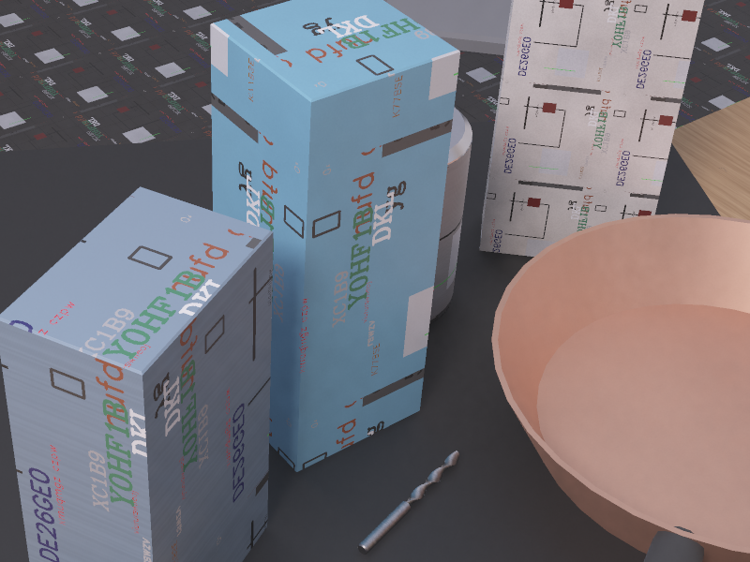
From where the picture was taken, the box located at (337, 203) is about 566 millimetres away.
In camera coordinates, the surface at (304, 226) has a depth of 563 millimetres.
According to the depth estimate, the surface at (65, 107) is 2603 millimetres from the camera.
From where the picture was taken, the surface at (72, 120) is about 2569 millimetres away.
